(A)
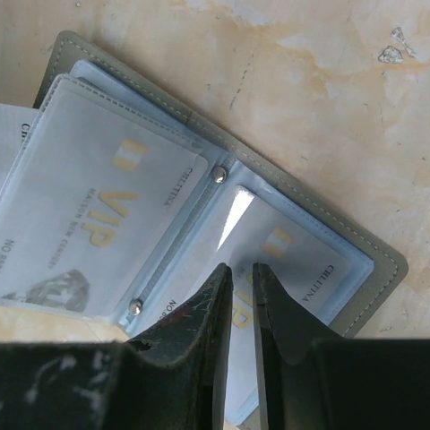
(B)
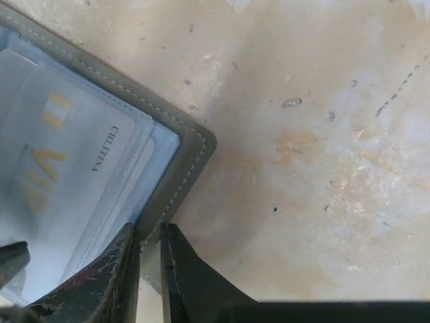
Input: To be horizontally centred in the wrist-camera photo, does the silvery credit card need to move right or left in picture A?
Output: Right
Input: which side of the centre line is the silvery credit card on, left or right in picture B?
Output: Left
